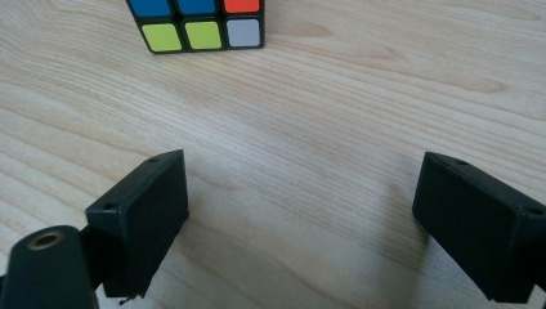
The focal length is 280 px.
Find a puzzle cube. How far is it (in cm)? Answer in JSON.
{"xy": [184, 26], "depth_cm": 12.2}
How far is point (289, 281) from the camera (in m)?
0.089
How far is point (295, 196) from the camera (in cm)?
10.2
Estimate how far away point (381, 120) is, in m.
0.117
